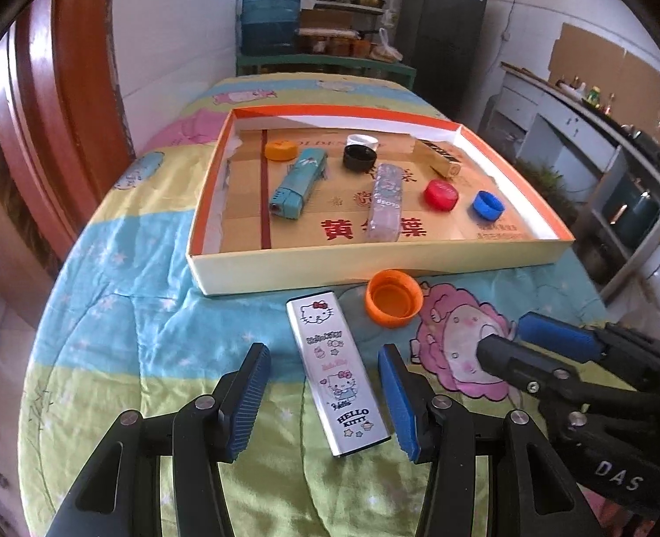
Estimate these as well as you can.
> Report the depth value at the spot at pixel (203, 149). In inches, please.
approximately 9.7 in
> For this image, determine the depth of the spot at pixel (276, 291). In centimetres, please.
approximately 14.2 cm
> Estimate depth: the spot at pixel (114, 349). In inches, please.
approximately 4.2 in
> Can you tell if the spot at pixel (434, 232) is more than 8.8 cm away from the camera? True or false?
true
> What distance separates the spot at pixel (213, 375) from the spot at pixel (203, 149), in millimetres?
approximately 239 mm
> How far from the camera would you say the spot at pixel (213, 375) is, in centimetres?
approximately 11.0 cm
